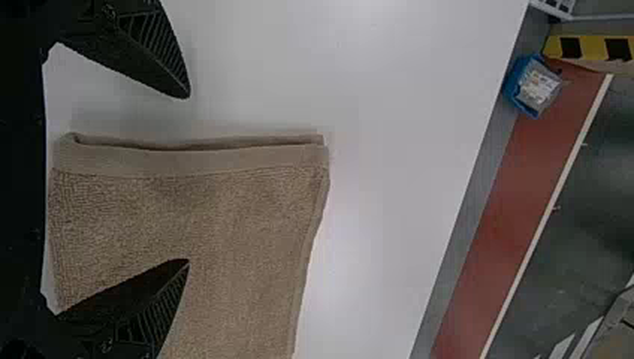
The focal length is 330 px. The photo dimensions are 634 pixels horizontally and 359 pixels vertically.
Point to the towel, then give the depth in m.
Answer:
(202, 217), 0.224 m

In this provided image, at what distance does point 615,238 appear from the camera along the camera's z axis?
143.83 inches

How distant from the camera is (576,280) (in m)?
3.516

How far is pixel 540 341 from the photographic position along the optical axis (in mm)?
3711

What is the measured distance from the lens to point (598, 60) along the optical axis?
152.8 cm

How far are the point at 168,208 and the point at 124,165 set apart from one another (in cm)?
3.9

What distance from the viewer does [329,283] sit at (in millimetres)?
310

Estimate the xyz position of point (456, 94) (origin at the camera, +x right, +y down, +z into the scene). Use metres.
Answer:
(0.128, -0.077, 0.297)

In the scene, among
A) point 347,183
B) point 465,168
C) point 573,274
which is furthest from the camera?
point 573,274

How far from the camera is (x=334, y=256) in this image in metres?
0.299

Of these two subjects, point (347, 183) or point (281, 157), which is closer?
point (281, 157)

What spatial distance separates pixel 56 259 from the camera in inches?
7.42

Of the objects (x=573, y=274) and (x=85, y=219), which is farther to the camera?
(x=573, y=274)

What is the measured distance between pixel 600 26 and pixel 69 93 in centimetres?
202.9

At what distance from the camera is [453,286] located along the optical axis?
2176mm

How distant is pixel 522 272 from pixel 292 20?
3.139m

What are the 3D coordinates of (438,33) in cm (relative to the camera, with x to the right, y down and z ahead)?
(9.8, -11.7, 26.0)

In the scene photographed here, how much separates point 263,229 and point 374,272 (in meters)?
0.146
